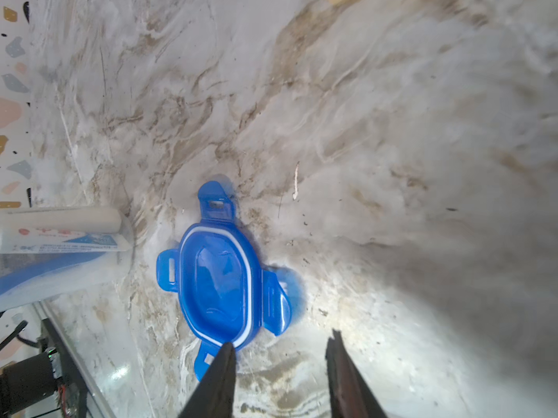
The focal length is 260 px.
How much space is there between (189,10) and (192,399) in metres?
0.227

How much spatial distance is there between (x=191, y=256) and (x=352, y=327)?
4.98 inches

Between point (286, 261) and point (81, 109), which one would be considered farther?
point (81, 109)

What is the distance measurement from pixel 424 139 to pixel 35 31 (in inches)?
24.99

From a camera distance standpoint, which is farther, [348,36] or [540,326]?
[348,36]

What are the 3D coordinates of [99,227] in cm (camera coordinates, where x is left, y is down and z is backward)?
(17.1, 1.6, -25.3)

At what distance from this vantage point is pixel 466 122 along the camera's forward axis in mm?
98

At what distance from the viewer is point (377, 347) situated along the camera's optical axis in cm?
12.3

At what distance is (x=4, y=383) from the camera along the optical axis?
37.4 cm

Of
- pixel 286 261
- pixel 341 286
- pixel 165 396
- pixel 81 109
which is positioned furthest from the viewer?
pixel 81 109

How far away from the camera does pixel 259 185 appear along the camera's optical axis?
16.2 cm

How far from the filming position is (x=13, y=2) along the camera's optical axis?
0.504 meters

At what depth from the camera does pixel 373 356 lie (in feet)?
0.408

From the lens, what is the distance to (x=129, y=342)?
286 millimetres

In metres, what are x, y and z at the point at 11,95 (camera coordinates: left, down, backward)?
(0.541, -0.214, -0.533)

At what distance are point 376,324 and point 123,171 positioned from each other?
0.885 feet

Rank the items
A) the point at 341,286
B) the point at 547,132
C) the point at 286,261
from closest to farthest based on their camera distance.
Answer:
the point at 547,132, the point at 341,286, the point at 286,261

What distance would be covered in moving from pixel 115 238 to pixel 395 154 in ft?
0.864

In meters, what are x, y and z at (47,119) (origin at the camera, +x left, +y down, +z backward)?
(0.375, -0.136, -0.428)

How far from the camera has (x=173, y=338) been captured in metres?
0.231

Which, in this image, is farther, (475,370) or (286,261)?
(286,261)

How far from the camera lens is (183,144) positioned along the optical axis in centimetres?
20.8

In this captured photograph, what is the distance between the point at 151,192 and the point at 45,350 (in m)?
0.406
